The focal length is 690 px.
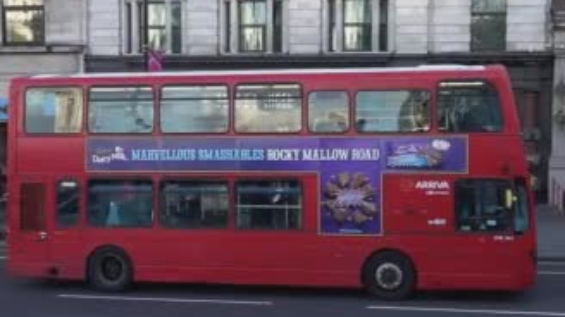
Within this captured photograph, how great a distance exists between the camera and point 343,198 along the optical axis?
1082cm

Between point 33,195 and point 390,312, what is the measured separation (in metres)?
6.37

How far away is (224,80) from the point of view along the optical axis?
1107cm

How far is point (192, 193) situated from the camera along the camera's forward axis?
37.6 ft

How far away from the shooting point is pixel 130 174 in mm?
11562

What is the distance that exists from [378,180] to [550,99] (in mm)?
12637

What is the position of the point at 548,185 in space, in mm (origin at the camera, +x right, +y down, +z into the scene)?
(8342, 839, 21187)

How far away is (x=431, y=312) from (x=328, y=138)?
9.97ft

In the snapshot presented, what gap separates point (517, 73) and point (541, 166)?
10.1 ft

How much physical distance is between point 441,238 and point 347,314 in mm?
1959

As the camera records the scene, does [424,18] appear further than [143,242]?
Yes

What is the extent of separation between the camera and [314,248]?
11.0 m

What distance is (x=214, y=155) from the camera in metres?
11.2

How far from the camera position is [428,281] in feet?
35.1

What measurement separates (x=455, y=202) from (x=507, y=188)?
800mm

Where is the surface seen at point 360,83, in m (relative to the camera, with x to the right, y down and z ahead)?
(1.22, -1.16, 10.59)

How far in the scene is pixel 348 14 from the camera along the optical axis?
72.7 feet

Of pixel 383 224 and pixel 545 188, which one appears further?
pixel 545 188

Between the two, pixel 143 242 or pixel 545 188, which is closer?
pixel 143 242

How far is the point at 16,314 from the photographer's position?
33.6 feet

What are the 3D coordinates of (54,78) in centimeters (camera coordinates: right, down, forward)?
(-380, -134, 1164)
